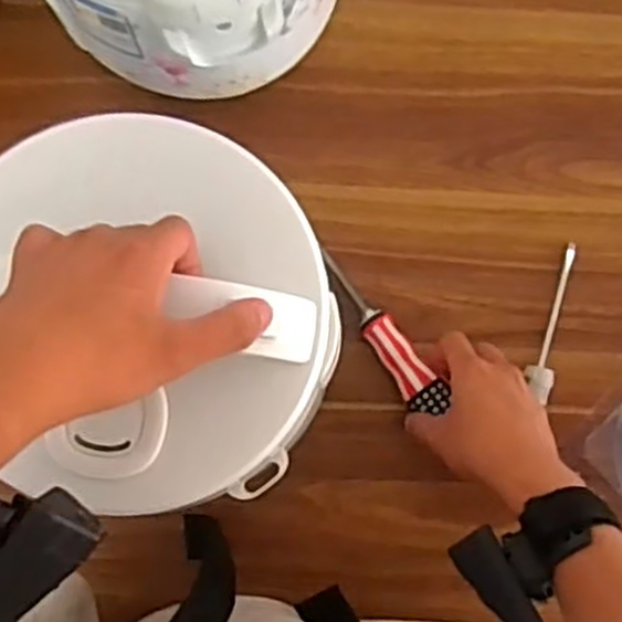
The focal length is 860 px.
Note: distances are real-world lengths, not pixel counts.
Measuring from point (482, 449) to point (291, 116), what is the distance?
29.8cm

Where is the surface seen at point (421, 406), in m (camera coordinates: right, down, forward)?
(0.080, 0.068, 0.606)

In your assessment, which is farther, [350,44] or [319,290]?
[350,44]

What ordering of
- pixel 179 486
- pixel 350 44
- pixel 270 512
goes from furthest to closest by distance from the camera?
1. pixel 350 44
2. pixel 270 512
3. pixel 179 486

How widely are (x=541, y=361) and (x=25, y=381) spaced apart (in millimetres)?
409

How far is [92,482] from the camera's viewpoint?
0.422m

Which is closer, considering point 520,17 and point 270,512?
point 270,512

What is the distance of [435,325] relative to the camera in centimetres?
64.5

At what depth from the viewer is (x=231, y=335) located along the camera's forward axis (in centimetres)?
39.1

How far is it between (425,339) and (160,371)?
31.1 cm

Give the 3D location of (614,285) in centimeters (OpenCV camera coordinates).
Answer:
(23.5, -1.9, 64.6)

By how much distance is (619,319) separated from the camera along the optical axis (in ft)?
2.100

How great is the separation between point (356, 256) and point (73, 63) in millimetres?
261

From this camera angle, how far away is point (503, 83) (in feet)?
2.193

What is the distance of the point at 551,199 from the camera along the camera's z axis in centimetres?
65.5

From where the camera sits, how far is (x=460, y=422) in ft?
1.760

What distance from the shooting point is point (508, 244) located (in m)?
0.651

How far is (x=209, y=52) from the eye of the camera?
54.2 cm

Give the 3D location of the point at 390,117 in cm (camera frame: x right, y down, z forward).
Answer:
(6.3, -14.6, 66.7)

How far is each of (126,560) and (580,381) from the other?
1.162 ft

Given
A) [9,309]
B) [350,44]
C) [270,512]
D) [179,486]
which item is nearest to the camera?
[9,309]

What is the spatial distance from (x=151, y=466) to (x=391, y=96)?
0.369 metres

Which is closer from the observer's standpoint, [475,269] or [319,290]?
[319,290]
